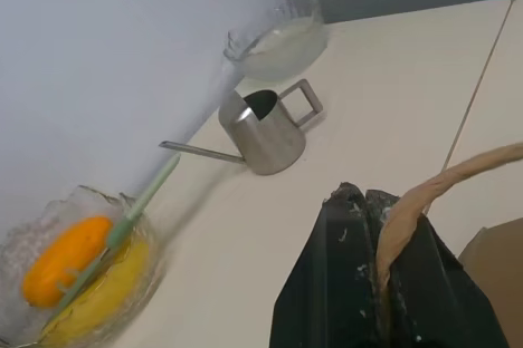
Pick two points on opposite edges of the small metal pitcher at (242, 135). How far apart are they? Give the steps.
Real span ≈ 8.5 cm
Edge pixels: (235, 91), (248, 165)
Apparent span = √((248 − 235)² + (165 − 91)²) = 75 px
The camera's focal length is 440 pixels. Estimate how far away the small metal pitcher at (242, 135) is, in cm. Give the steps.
Distance = focal length × real span ÷ apparent span = 440 × 8.5 ÷ 75 = 49.9 cm
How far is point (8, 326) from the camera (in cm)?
44.5
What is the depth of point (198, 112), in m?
0.69
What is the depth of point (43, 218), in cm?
50.9
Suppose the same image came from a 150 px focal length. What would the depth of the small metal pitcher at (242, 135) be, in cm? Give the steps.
Distance = focal length × real span ÷ apparent span = 150 × 8.5 ÷ 75 = 17.0 cm
